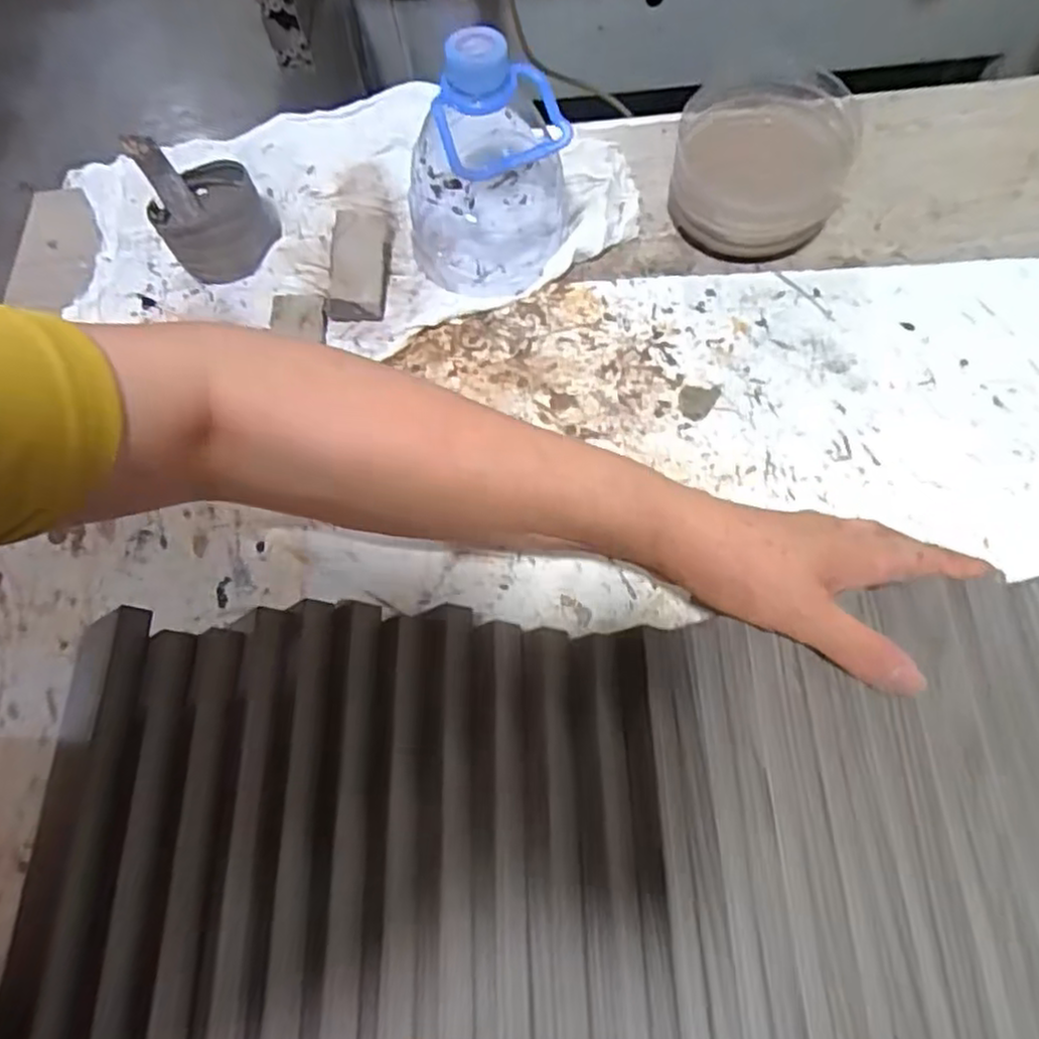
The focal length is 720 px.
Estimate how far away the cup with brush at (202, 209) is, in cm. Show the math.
Edge pixels: (130, 135), (244, 279)
Physical size across the view: about 11.7 cm
Size in the image = sqrt((244 - 130)^2 + (279 - 135)^2) = 184 px
Distance from the camera = focal length * physical size / size in the image = 720 * 11.7 / 184 = 45.8 cm
